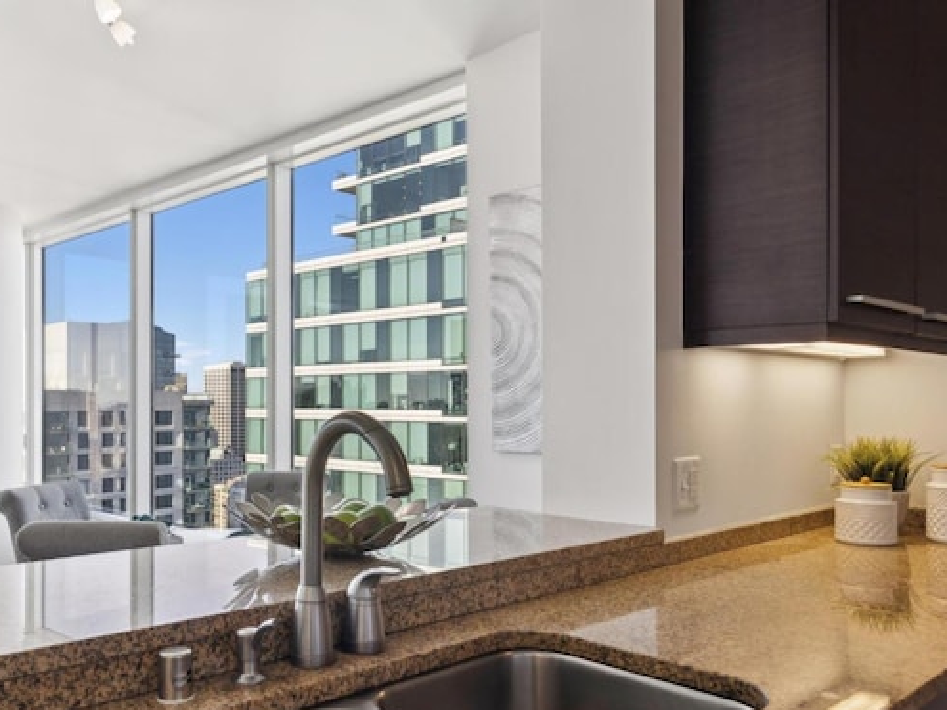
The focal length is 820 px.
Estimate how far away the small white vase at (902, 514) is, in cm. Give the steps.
Endpoints: (901, 490), (903, 531)
Real size: about 11.0 cm
Size in pixels = sqrt((903 - 901)^2 + (531 - 490)^2) = 41 px
Distance from the camera = focal length * real size / size in pixels = 820 * 11.0 / 41 = 220.0 cm
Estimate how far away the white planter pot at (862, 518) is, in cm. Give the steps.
Endpoints: (833, 514), (899, 514)
Real size: about 16.3 cm
Size in pixels = 899 - 833 = 66 px
Distance from the camera = focal length * real size / size in pixels = 820 * 16.3 / 66 = 202.5 cm
